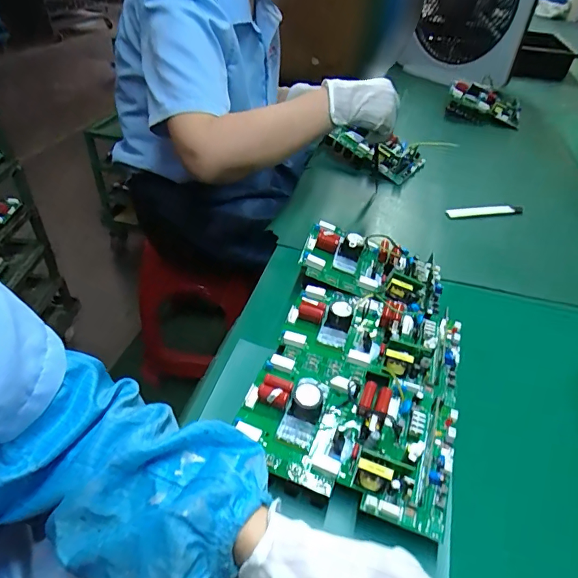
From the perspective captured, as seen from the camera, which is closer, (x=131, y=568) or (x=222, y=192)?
(x=131, y=568)

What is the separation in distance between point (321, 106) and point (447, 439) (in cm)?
45.5

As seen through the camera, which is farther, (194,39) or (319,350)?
(194,39)

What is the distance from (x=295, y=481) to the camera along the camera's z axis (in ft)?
1.117

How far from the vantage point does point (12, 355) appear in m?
0.280

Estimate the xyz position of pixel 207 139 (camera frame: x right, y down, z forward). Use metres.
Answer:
(-0.111, -0.204, 0.593)

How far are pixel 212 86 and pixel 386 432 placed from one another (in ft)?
1.732

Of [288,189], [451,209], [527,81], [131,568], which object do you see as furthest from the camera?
[527,81]

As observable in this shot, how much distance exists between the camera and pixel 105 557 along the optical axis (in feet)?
0.882

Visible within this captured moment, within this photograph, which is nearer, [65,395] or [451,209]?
[65,395]

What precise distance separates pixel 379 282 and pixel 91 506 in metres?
0.367

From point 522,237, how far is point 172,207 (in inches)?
24.66

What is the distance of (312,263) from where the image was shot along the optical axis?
51.1 centimetres

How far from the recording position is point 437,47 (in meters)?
1.313

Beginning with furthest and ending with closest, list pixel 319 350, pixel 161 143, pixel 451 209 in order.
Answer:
pixel 161 143 → pixel 451 209 → pixel 319 350

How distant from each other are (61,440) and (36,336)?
0.261 feet

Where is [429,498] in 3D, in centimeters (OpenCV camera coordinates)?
(10.7, 15.9, 32.7)

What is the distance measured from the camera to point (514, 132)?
42.05 inches

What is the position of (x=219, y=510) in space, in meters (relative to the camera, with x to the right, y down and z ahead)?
(-0.042, 0.134, 0.262)

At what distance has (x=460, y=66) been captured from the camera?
4.384 ft

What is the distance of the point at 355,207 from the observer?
72.2cm

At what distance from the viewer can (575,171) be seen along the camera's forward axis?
0.969 metres

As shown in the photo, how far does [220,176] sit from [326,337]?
28.4 centimetres
